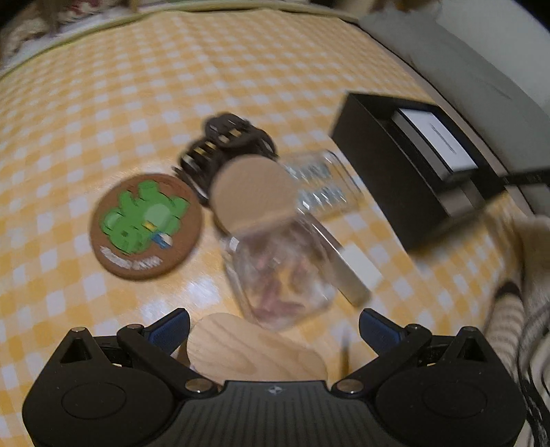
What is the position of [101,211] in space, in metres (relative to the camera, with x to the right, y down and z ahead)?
(-0.142, -0.032, 0.174)

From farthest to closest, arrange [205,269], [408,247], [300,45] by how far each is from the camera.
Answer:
[300,45] > [408,247] > [205,269]

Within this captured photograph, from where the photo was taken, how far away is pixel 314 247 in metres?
0.198

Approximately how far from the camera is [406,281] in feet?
0.720

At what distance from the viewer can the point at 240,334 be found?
0.144 m

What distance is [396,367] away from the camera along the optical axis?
0.068 m

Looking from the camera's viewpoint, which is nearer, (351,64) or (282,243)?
(282,243)

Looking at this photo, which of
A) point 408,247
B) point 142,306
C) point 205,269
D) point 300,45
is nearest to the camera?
point 142,306

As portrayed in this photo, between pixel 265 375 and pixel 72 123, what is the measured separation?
32.4 cm

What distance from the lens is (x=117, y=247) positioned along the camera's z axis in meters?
0.166

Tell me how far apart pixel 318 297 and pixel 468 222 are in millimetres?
262

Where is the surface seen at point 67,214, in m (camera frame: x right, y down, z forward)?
(-0.181, -0.032, 0.169)

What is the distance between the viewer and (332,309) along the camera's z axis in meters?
0.192

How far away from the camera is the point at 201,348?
0.452 feet

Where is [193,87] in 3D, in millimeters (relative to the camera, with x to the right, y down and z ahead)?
(-103, -205, 264)

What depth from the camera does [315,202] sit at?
236mm

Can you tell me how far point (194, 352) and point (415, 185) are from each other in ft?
0.714

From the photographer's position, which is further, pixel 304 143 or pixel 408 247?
pixel 304 143

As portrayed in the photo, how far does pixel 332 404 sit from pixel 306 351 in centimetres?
10.0

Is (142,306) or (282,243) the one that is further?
(282,243)

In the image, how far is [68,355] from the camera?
0.213 ft

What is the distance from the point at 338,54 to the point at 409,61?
288 millimetres

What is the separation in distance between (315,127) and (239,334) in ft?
0.836
